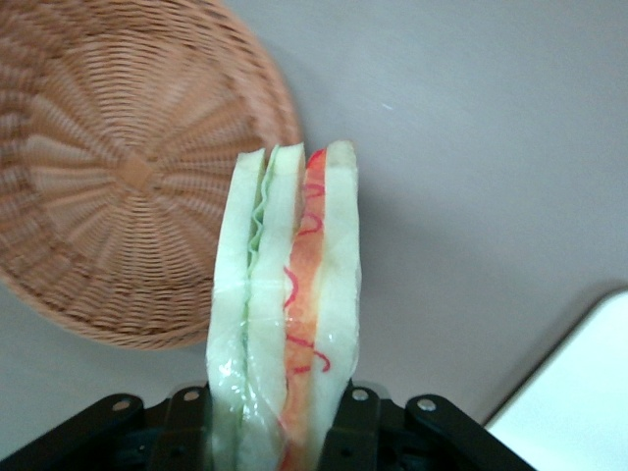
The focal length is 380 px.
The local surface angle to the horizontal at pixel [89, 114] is 2°.
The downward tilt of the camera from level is 73°.
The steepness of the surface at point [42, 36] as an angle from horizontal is 52°.
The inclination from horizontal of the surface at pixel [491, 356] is 0°.
